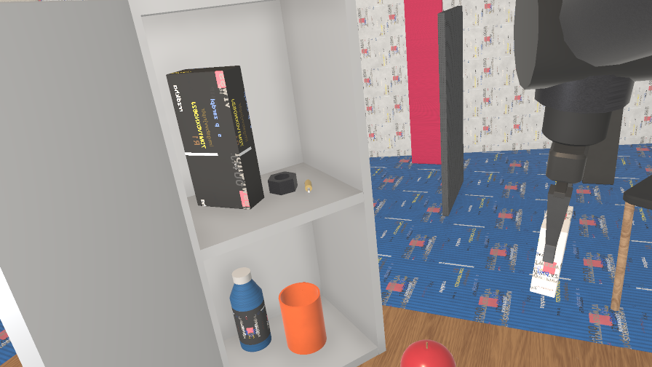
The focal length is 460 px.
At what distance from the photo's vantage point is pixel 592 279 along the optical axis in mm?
1849

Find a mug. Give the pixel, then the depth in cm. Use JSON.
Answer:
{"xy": [303, 318], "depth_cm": 72.1}

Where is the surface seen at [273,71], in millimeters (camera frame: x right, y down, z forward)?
(-83, -175, 716)

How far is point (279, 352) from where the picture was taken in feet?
2.491

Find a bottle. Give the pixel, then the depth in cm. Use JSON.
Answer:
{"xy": [249, 312], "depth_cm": 73.9}

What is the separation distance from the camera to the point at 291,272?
839 millimetres

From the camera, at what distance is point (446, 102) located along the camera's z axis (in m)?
2.251

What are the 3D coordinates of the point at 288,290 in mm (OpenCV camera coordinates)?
(-63, 181, 769)

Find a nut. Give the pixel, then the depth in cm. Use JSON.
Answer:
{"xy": [282, 183], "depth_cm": 65.8}

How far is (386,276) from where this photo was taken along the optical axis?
203.8cm

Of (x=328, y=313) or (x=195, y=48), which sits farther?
(x=328, y=313)

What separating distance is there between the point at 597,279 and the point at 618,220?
0.569m

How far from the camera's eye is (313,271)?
2.838 feet

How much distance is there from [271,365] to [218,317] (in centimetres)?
12.6

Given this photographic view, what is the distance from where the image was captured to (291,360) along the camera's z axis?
2.429 ft

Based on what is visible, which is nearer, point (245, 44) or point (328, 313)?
point (245, 44)

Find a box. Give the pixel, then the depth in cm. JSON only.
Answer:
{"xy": [217, 136], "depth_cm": 60.1}

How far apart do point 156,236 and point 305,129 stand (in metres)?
0.357

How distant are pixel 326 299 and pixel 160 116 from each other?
0.527 metres

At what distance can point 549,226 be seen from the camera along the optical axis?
47.3cm

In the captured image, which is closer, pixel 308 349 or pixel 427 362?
pixel 427 362
